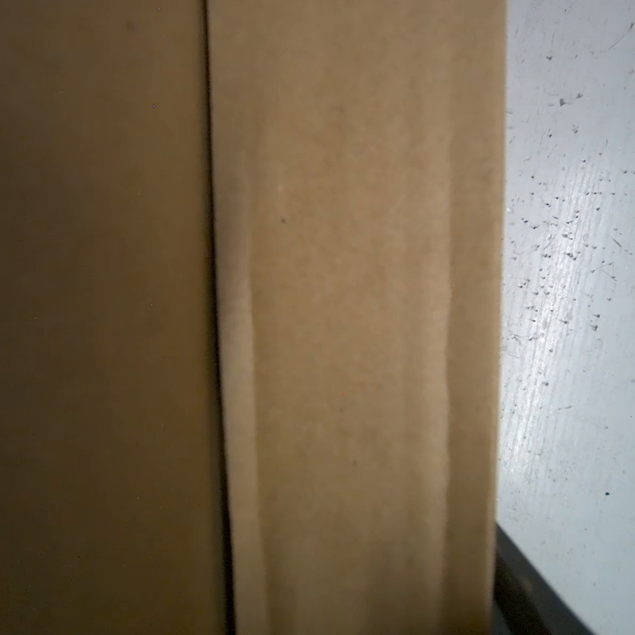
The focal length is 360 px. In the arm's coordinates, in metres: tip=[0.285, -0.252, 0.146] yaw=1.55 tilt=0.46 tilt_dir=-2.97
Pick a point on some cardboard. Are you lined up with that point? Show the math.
Cardboard: at (356, 93)
Where the gripper would land: (366, 389)
Gap right in the picture ~ 0.005 m (measured in the arm's xy plane; from this camera angle, the point appears left of the landing spot)
Gap up in the picture ~ 0.084 m
Picture right, in the arm's axes = (cos(yaw), sin(yaw)) = (cos(1.55), sin(1.55)) = (0.021, 1.000)
Picture up, in the arm's axes = (-sin(yaw), cos(yaw)) = (-1.000, 0.021)
Move = gap right * picture right + gap up * picture up = 0.005 * (0.021, 1.000) + 0.084 * (-1.000, 0.021) = (-0.084, 0.007) m
Goal = tip + move = (0.285, -0.252) + (-0.084, 0.007) = (0.201, -0.245) m
Length of the move = sqrt((-0.084)**2 + 0.007**2) = 0.084 m
Lined up (within 0.02 m)? 0.084 >= 0.02, so no
